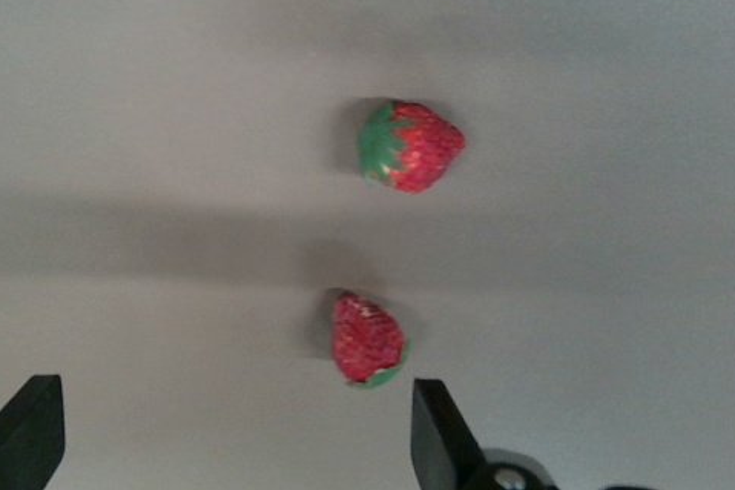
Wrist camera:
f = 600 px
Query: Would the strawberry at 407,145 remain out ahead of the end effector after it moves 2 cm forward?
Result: Yes
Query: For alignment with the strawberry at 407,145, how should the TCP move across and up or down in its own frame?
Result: Right 5.1 cm; up 6.5 cm
